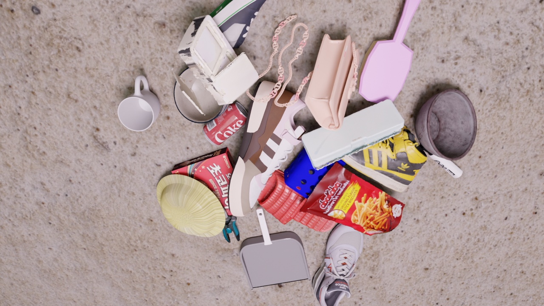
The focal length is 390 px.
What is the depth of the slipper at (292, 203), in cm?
91.9
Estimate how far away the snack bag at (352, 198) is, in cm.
86.1
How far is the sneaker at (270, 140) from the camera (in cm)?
82.1
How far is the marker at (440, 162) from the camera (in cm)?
88.6
